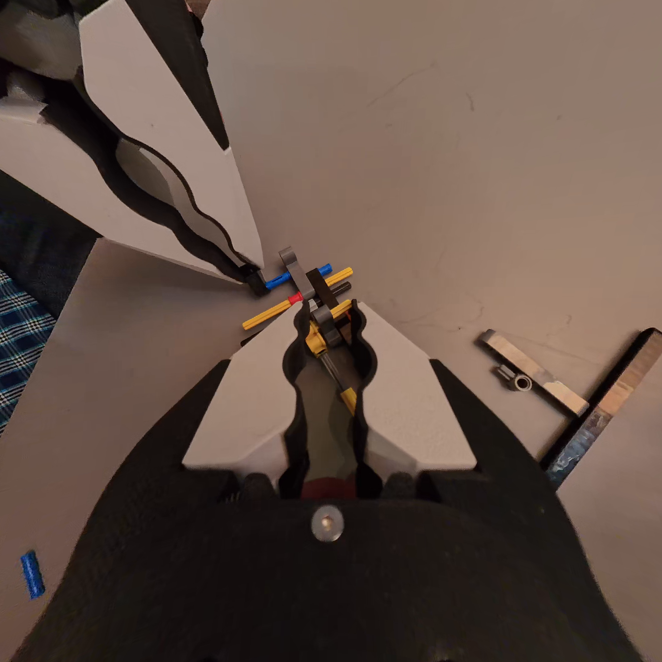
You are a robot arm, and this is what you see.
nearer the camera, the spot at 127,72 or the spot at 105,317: The spot at 127,72.
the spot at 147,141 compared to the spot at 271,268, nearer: The spot at 147,141.
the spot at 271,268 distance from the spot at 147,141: 9cm.
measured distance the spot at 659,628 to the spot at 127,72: 28cm.
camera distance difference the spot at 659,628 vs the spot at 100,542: 7cm.
